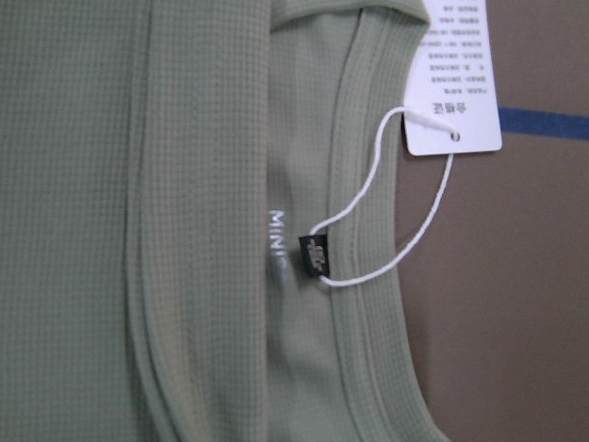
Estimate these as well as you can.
1. Work out how far the spot at pixel (x=122, y=415) is from the camera's viewpoint. (in cm) Answer in JSON.
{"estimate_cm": 13.2}
2. Work out how far the spot at pixel (x=177, y=122) is from the camera's viewpoint. (in cm) Answer in JSON.
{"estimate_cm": 13.8}
3. Work out how far the spot at pixel (x=83, y=129) is from the camera's viewpoint. (in cm) Answer in JSON.
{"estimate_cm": 13.3}
4. Work out how far the spot at pixel (x=375, y=204) is from the camera's viewpoint. (in cm) Answer in JSON.
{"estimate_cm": 15.5}
5. Work out how far the spot at pixel (x=526, y=196) is from the camera's viewpoint. (in cm) Answer in JSON.
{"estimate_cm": 17.1}
